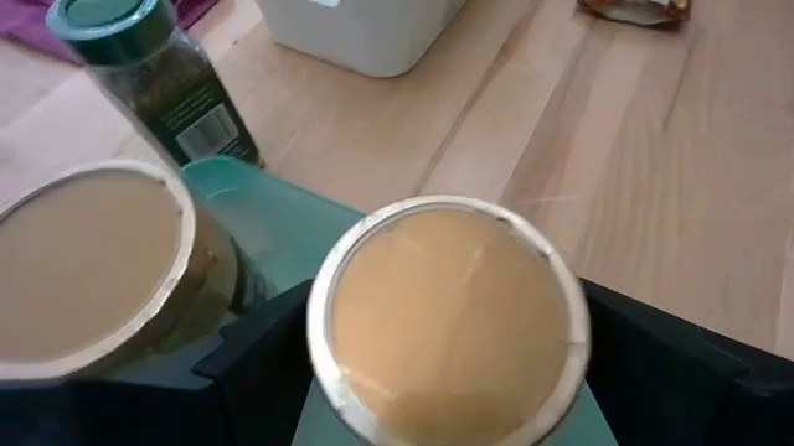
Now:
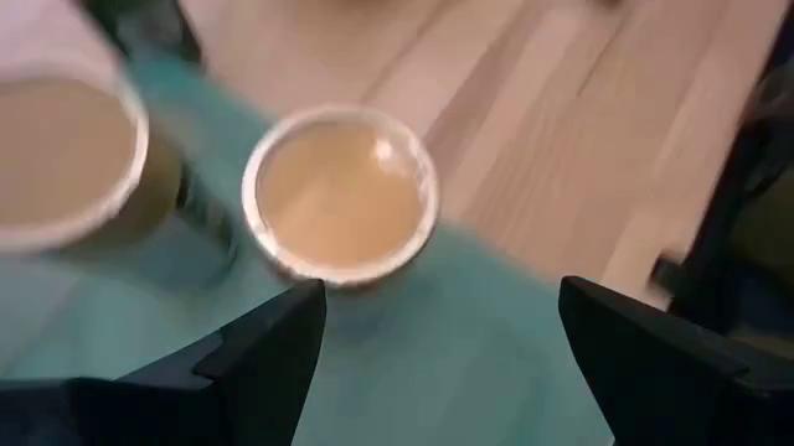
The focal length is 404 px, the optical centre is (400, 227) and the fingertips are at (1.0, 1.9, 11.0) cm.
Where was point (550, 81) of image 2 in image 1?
[628, 116]
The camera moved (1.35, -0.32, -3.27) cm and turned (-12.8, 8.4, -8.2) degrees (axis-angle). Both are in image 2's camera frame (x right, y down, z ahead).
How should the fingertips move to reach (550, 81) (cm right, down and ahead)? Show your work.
Match in image 1: (628, 116)
Lens distortion: small
With the camera's turn undone = (628, 116) rotated by (12.8, -8.4, 8.2) degrees = (589, 55)
Disparity in x = 589 - 550 = 39 px
Pixels from centre = 589 - 400 = 189 px
Depth = (focal length * move right - pixels from centre * move ahead) / disparity = (404 * 1.35 - 189 * (-3.27)) / 39 = (545.4 - (-618.03)) / 39 = 1163.43 / 39 = 29.8 cm
Right of the camera: about 11.1 cm
Down from the camera: about -10.9 cm
Offset = (right, down, depth) - fingertips = (11.1, -10.9, 29.8) - (1.0, 1.9, 11.0) = (10.1, -12.8, 18.8) cm
Between the fingers? no
